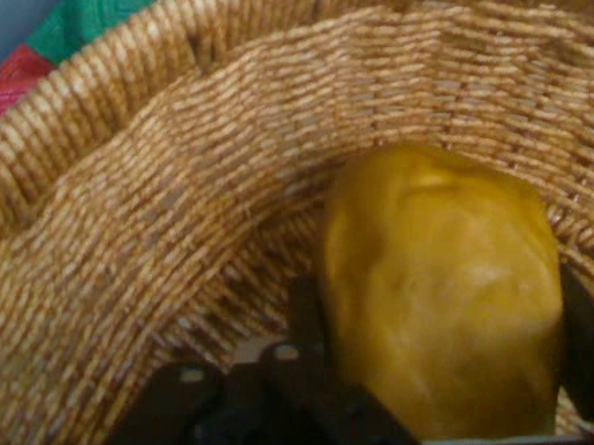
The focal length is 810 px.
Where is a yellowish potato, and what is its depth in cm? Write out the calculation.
Position in the image: (441, 284)
Edges: (320, 291), (561, 291)
Apparent size = 561 − 320 = 241 px
Actual size ≈ 4.7 cm
Distance = focal length × actual size ÷ apparent size = 810 × 4.7 ÷ 241 = 15.8 cm
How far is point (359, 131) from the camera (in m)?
0.224
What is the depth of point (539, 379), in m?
0.153
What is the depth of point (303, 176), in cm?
22.3
